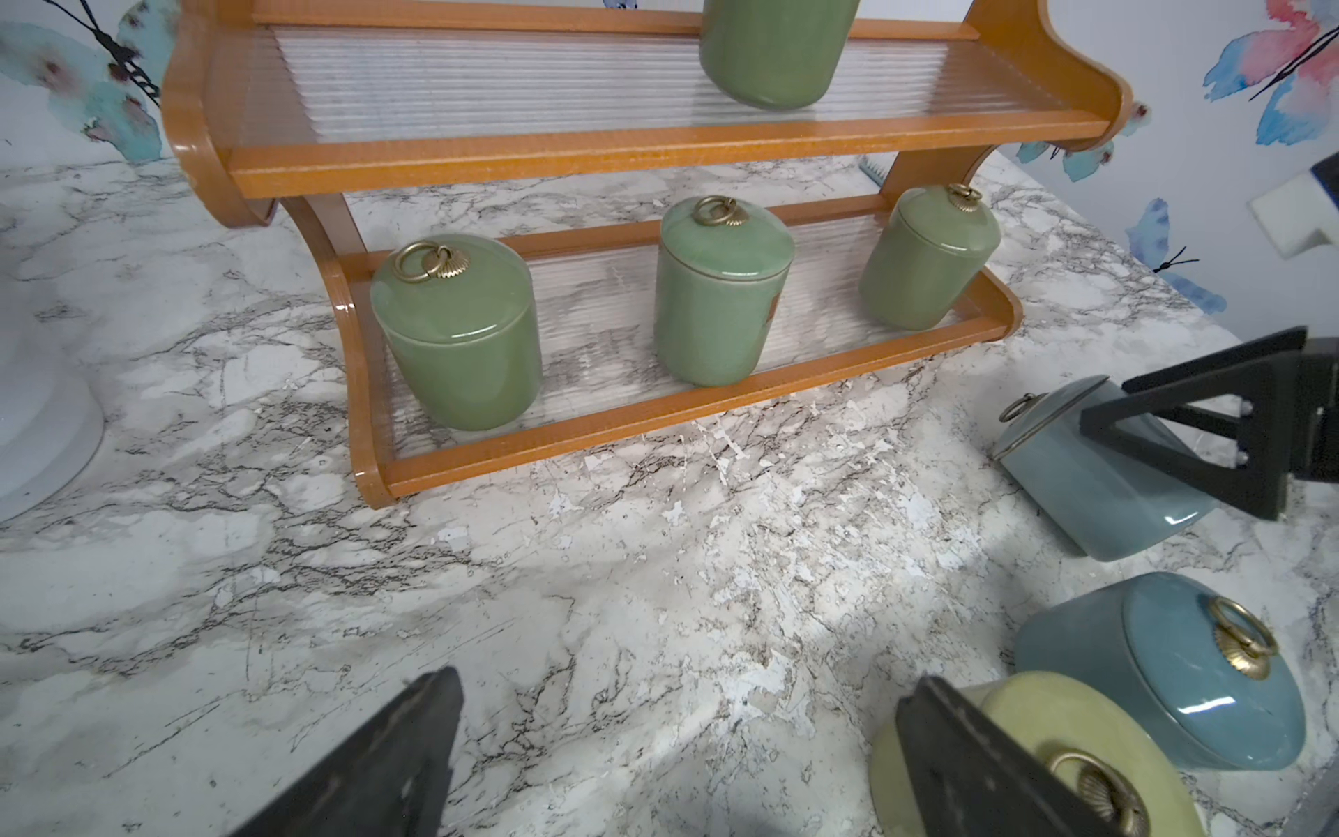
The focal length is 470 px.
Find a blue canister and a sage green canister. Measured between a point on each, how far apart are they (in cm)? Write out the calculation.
Blue canister: at (1155, 640), depth ≈ 20.5 cm
Sage green canister: at (941, 236), depth ≈ 32.0 cm
Offset in the image plane ≈ 21.0 cm
Depth offset = 32.0 − 20.5 = 11.5 cm
Distance = √(offset in the image plane² + depth offset²) = √(21.0² + 11.5²) = 23.9 cm
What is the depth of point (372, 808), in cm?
6.9
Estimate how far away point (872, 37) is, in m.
0.332
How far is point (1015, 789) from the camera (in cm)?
6.5
